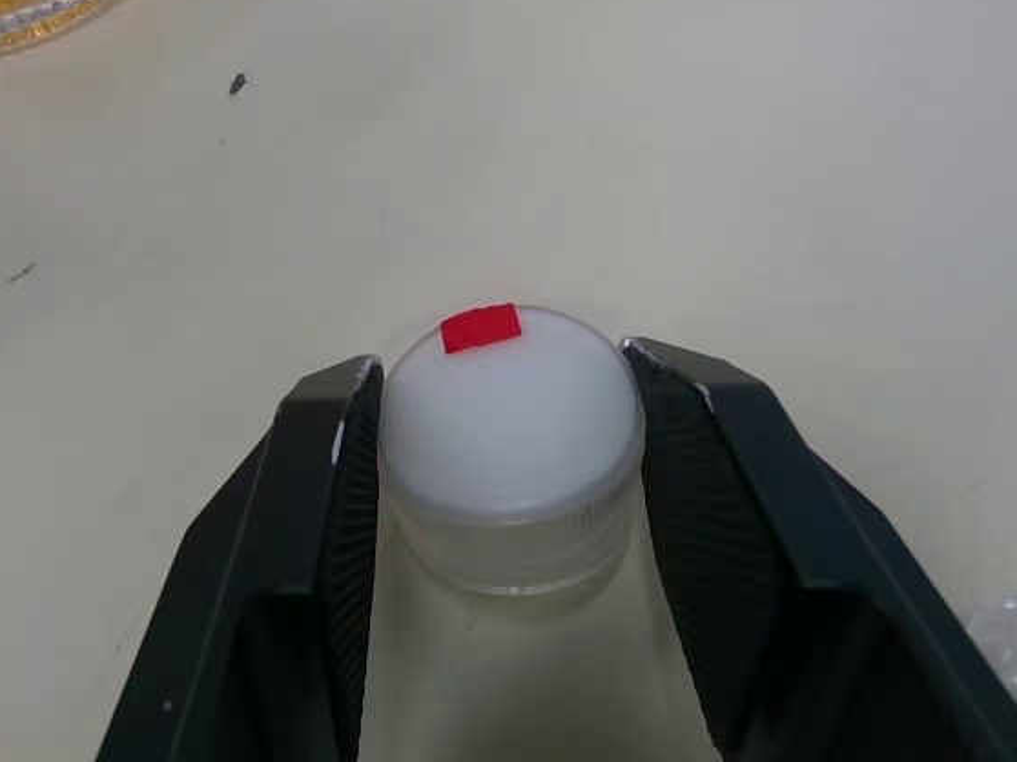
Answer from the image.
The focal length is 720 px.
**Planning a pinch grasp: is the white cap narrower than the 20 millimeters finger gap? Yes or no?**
no

